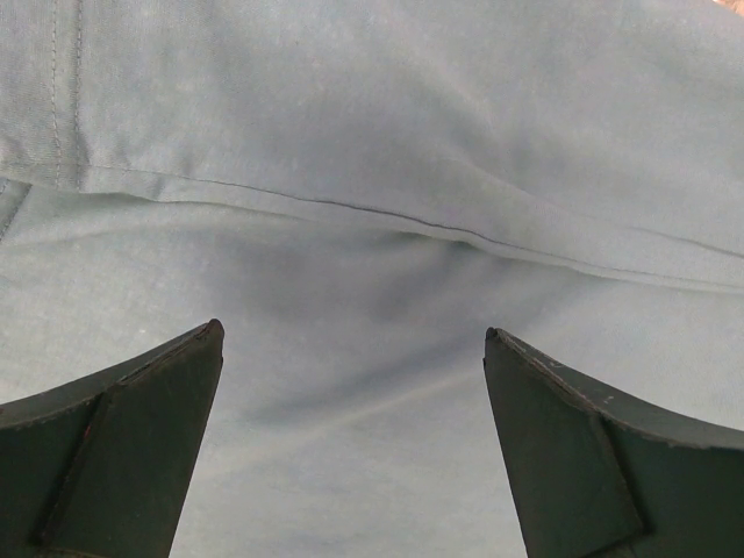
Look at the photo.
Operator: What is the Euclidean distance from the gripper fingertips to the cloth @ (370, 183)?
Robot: 3.0 inches
